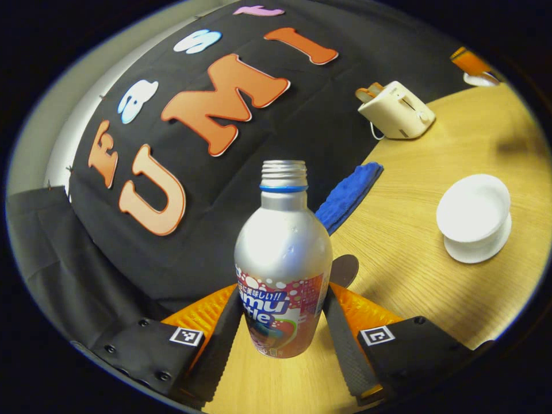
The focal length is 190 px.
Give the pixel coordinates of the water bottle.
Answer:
(283, 269)

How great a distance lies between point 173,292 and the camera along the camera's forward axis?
514 millimetres

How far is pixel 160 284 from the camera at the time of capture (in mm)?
505

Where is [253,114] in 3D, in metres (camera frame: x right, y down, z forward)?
(-0.061, -0.287, 0.441)

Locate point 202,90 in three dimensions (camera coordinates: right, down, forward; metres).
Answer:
(-0.223, -0.403, 0.420)

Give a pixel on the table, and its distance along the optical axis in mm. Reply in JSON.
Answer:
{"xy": [428, 276], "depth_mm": 118}

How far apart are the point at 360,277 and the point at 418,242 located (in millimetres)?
88

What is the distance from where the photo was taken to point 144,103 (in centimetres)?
43.1

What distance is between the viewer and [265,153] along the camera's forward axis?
0.47 m

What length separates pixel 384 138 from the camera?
0.48 metres

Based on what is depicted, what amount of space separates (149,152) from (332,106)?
1.917 ft

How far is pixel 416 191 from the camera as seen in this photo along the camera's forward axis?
8.77 inches

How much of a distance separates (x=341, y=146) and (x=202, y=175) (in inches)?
15.92

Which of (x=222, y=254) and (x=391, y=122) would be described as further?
(x=222, y=254)

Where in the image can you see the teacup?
(474,209)

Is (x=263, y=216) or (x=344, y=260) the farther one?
(x=344, y=260)

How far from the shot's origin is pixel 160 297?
1.647ft

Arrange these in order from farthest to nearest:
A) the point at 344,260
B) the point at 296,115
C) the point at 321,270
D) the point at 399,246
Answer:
the point at 296,115
the point at 344,260
the point at 399,246
the point at 321,270

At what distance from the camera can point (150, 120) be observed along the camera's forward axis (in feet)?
1.45

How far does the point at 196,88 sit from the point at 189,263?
2.057 ft
